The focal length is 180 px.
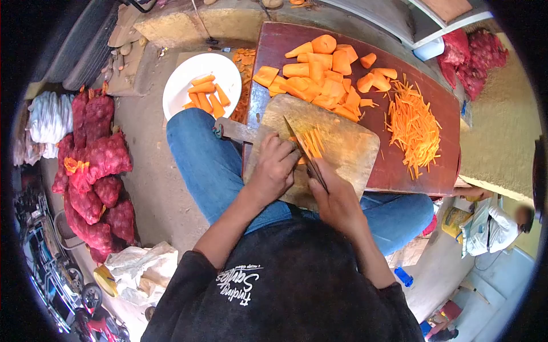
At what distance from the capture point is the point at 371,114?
0.405 metres

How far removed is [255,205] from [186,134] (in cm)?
21.3

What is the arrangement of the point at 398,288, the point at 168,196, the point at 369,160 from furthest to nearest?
the point at 168,196 > the point at 369,160 > the point at 398,288

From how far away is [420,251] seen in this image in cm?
104.1

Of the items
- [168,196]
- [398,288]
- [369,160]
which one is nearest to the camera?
[398,288]

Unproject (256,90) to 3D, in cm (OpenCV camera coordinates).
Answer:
(-5.6, -21.3, 37.9)

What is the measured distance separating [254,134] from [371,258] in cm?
35.9

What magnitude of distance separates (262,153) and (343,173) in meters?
0.203

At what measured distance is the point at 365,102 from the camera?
393 millimetres

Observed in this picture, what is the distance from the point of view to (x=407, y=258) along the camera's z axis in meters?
1.046

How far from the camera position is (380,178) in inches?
17.19

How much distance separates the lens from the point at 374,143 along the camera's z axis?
389 millimetres

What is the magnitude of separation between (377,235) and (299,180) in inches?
11.20

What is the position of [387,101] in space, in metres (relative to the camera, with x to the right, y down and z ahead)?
(0.305, -0.224, 0.395)

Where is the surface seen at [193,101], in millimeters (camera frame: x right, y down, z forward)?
(-426, -382, 718)

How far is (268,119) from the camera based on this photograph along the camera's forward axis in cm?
36.6

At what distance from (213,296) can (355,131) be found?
42.8 centimetres

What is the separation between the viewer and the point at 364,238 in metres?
0.291

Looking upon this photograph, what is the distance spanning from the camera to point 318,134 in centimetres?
37.9

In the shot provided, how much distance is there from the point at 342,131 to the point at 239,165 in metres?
0.261

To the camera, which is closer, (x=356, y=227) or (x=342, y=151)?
(x=356, y=227)

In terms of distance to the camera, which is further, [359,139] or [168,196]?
[168,196]
